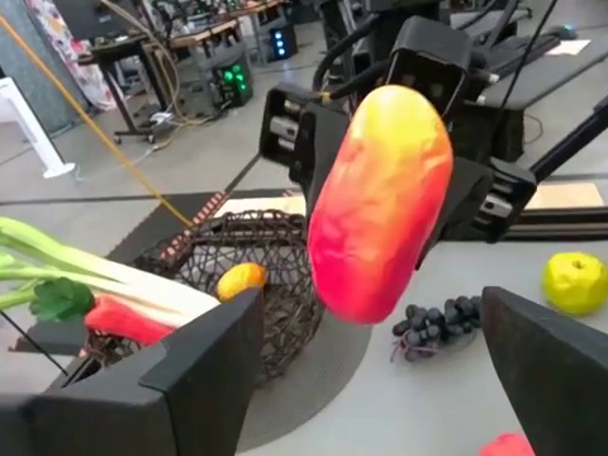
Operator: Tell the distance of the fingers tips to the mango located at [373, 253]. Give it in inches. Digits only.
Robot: 3.2
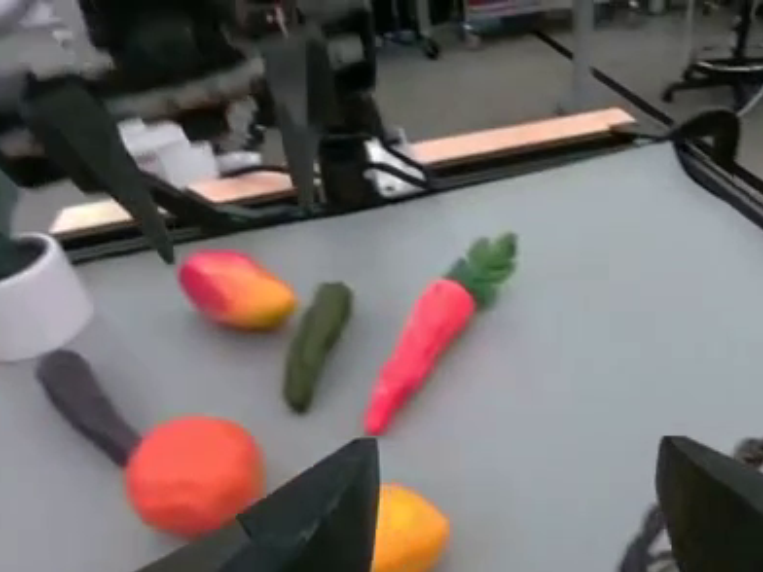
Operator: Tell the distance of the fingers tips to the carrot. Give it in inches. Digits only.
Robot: 13.7
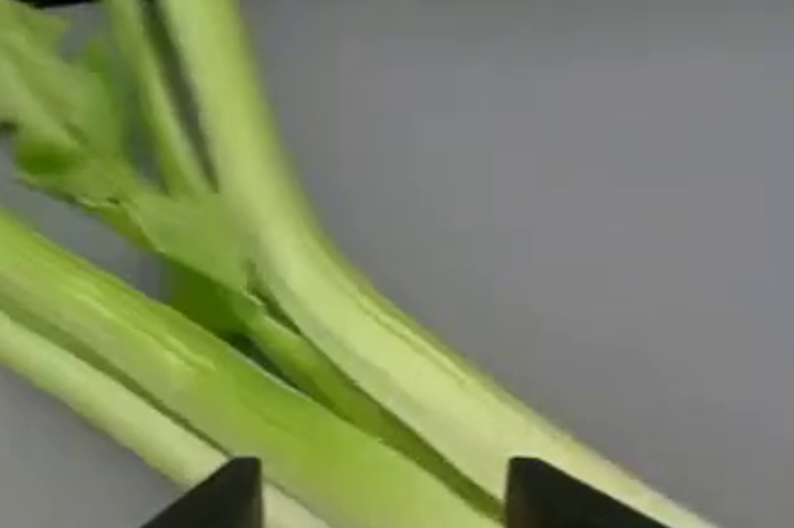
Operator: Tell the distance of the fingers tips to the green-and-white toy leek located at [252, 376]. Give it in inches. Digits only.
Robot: 2.5
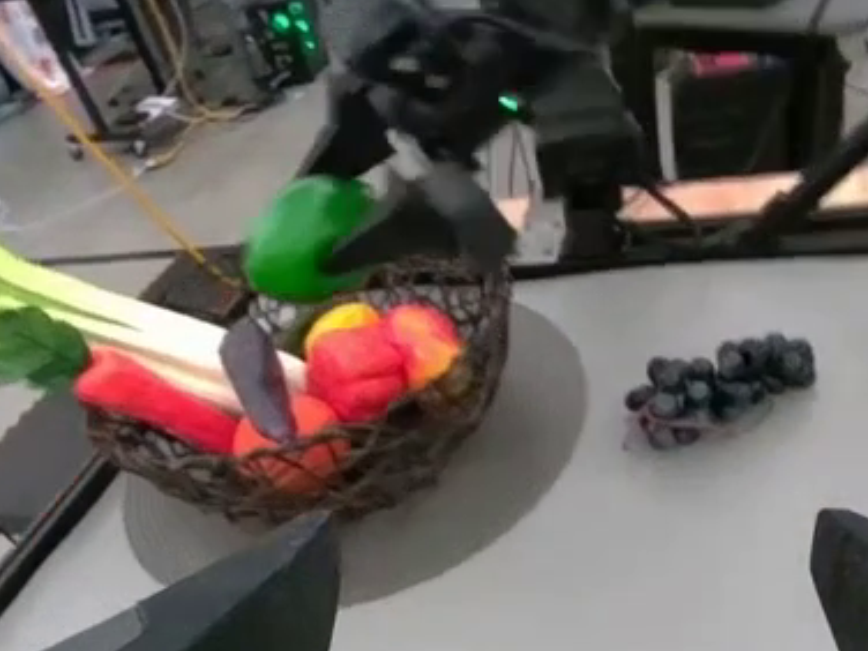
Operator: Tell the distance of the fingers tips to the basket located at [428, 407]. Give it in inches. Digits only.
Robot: 13.4
